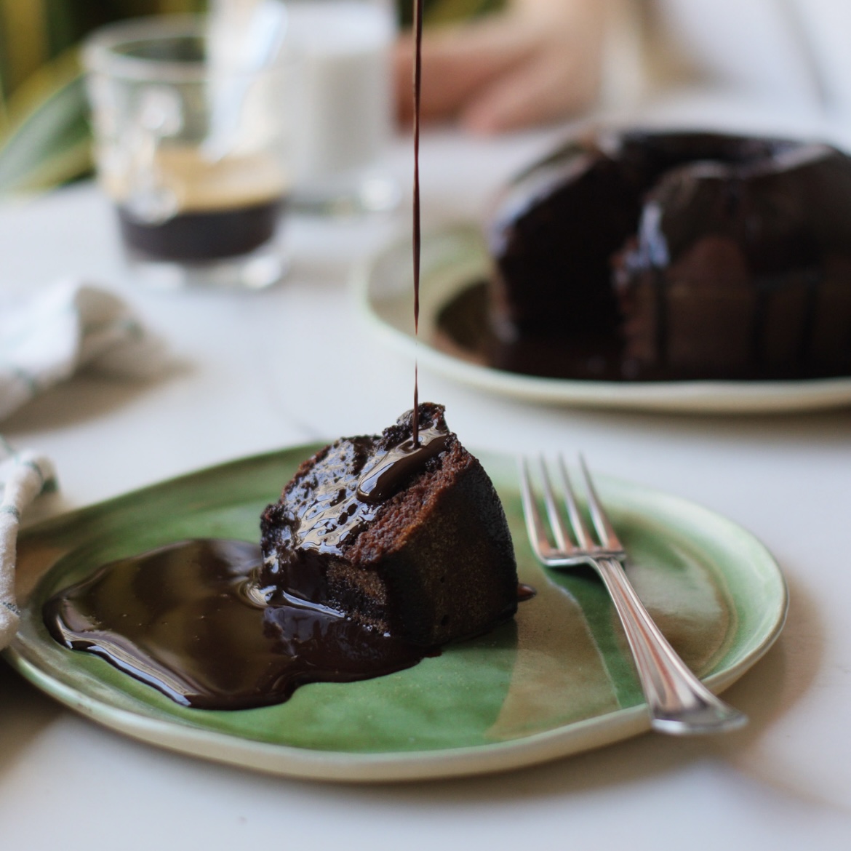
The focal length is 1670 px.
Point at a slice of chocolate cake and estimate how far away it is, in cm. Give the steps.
Position in the image: (395, 535)
Edge pixels: (267, 507), (515, 564)
Span in pixels = √((515 − 267)² + (564 − 507)²) = 254 px
Actual span ≈ 5.9 cm
Depth = focal length × actual span / span in pixels = 1670 × 5.9 / 254 = 38.8 cm
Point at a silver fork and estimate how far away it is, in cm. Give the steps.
Position in the image: (640, 628)
Edge pixels: (525, 460), (706, 730)
Span in pixels = √((706 − 525)² + (730 − 460)²) = 325 px
Actual span ≈ 7.1 cm
Depth = focal length × actual span / span in pixels = 1670 × 7.1 / 325 = 36.5 cm
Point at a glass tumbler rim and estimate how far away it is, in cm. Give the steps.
Position in the image: (155, 68)
Edge pixels: (84, 45), (284, 60)
Span in pixels = √((284 − 84)² + (60 − 45)²) = 201 px
Actual span ≈ 8.1 cm
Depth = focal length × actual span / span in pixels = 1670 × 8.1 / 201 = 67.3 cm
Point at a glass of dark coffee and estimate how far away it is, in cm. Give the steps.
Position in the image: (194, 148)
Edge pixels: (166, 18), (222, 286)
Span in pixels = √((222 − 166)² + (286 − 18)²) = 274 px
Actual span ≈ 10.6 cm
Depth = focal length × actual span / span in pixels = 1670 × 10.6 / 274 = 64.6 cm
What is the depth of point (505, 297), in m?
0.630
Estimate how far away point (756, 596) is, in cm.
39.3
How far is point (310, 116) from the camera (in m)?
0.747
